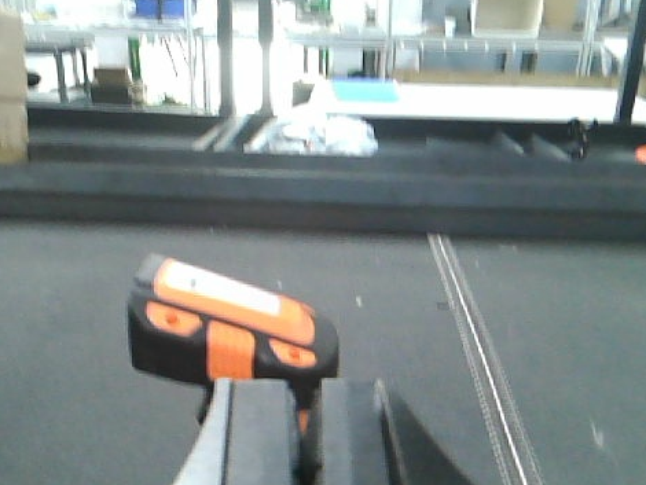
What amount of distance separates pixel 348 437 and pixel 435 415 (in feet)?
1.509

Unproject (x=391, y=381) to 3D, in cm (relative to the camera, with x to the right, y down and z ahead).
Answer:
(5.8, 12.0, 58.7)

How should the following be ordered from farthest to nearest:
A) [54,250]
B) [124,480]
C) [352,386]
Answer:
[54,250] > [124,480] > [352,386]

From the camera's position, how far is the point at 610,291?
0.759 metres

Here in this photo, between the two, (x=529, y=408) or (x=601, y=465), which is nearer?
(x=601, y=465)

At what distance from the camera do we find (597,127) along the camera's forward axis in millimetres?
1817

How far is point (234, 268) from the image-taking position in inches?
31.45

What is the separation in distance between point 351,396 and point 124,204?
2.867 ft

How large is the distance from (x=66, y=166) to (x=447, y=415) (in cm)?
63.2

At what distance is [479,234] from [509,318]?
0.786 feet

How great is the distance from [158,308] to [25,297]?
474 mm

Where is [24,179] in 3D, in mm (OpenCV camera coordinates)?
(-408, -86, 922)

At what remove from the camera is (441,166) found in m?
1.117

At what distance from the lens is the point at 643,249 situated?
0.881 meters

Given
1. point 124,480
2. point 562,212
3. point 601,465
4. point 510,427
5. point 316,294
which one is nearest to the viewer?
point 124,480

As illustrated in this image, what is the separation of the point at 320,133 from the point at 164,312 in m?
1.336

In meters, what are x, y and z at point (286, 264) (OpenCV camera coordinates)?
(-0.044, 0.027, 0.816)

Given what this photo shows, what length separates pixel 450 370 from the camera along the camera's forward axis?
0.601m

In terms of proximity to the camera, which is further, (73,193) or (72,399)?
(73,193)

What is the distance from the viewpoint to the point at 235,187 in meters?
0.917

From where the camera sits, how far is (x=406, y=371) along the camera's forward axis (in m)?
0.597

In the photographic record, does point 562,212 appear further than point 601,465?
Yes

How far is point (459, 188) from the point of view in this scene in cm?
89.9
